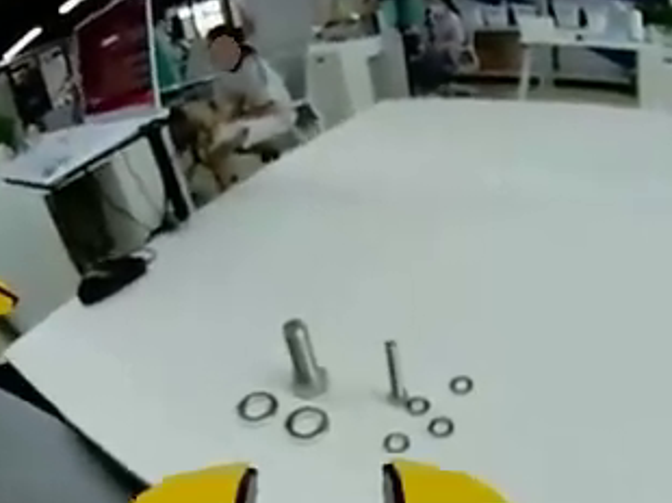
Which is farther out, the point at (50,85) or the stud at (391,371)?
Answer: The point at (50,85) is further.
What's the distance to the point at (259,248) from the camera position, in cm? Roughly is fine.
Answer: Somewhere near 63 centimetres.
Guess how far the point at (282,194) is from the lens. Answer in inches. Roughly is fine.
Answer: It's 31 inches away.
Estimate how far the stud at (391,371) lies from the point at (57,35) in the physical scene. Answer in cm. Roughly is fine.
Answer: Estimated: 521 centimetres.
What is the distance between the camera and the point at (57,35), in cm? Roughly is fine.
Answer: Its depth is about 386 centimetres.
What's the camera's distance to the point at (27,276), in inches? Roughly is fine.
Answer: About 81 inches.
